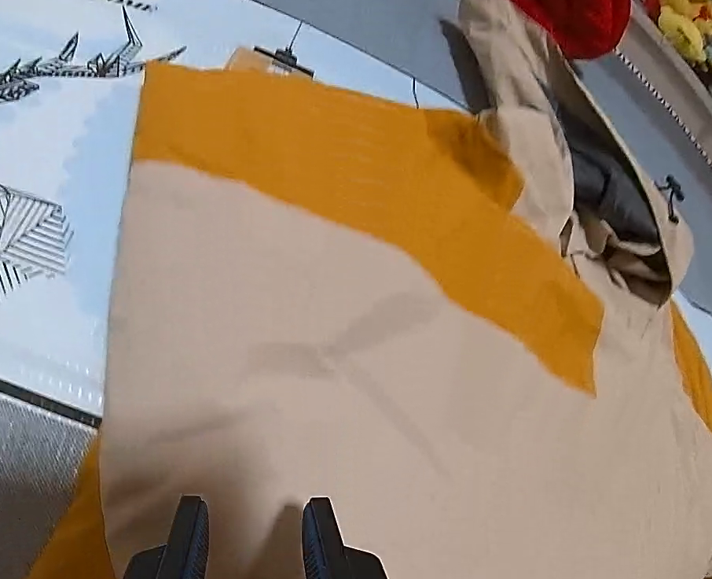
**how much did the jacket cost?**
can't tell from the photo

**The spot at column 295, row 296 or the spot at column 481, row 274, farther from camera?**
the spot at column 481, row 274

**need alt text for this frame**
A beige and mustard hooded jacket lies spread out in front of a gripper's two black fingers.

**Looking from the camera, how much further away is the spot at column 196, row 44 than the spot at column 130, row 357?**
roughly 11.6 centimetres

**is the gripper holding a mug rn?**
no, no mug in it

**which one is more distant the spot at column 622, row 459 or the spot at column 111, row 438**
the spot at column 622, row 459

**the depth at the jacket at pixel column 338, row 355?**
roughly 16.9 centimetres

